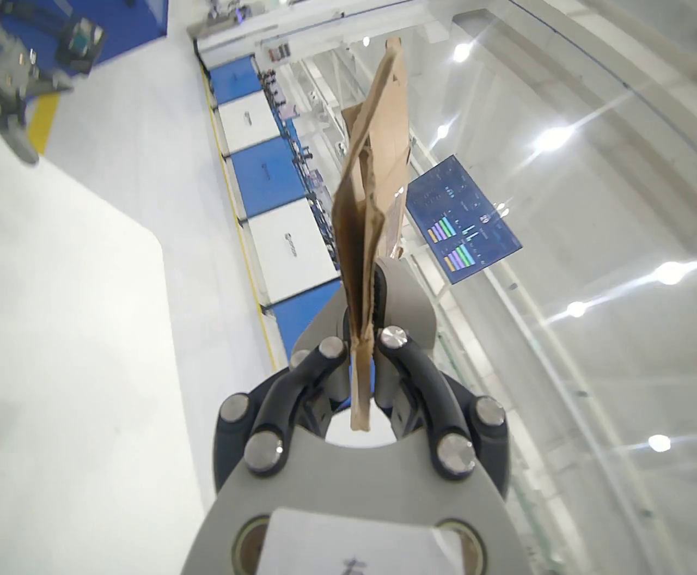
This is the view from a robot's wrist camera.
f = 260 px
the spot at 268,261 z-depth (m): 3.87
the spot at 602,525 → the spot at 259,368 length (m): 5.62
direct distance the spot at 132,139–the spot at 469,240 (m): 3.92
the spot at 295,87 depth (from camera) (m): 5.63
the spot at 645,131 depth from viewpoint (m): 2.83
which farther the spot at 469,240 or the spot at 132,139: spot at 469,240
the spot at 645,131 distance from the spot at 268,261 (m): 4.99
